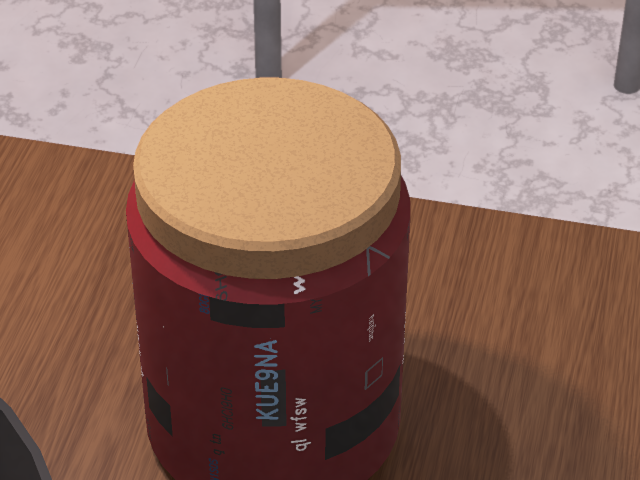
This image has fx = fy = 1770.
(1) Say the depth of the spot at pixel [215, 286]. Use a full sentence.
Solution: Looking through the camera, the spot at pixel [215, 286] is about 520 mm away.
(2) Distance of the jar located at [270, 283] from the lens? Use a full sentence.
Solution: Looking through the camera, the jar located at [270, 283] is about 518 mm away.
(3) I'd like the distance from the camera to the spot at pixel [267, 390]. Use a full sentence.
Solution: The spot at pixel [267, 390] lies at roughly 543 mm from the camera.
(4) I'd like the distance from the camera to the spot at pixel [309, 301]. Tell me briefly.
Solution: The spot at pixel [309, 301] sits 520 mm from the camera.
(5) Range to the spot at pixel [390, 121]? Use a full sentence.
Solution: Measured from the camera, the spot at pixel [390, 121] is 1831 mm away.
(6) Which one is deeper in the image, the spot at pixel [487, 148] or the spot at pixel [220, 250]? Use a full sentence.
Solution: Checking the spot at pixel [220, 250] against the spot at pixel [487, 148], the farther from the camera turns out to be the spot at pixel [487, 148].
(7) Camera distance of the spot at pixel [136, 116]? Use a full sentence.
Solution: The camera sees the spot at pixel [136, 116] at a depth of 1836 mm.
